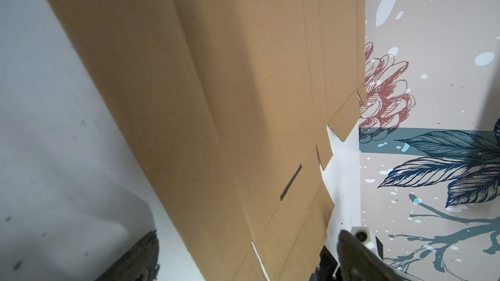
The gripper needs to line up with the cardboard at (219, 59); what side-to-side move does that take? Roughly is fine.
left: 0.02 metres
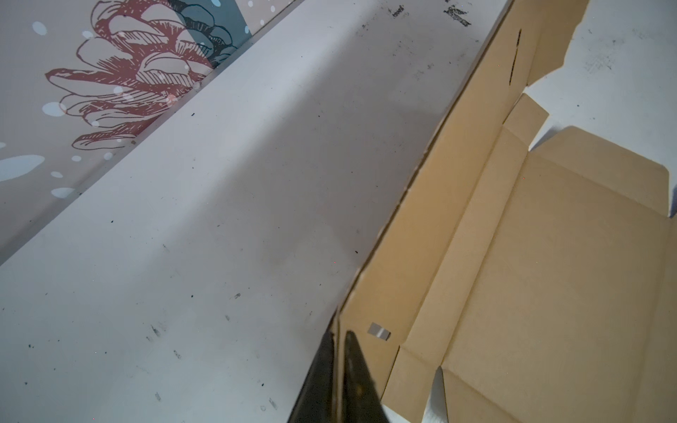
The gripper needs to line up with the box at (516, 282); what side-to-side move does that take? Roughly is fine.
right: 0.20 metres
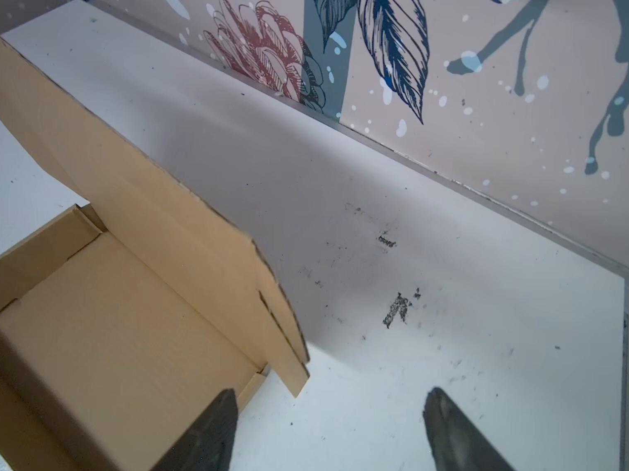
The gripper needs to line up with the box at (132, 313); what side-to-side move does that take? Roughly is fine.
left: 0.24 metres
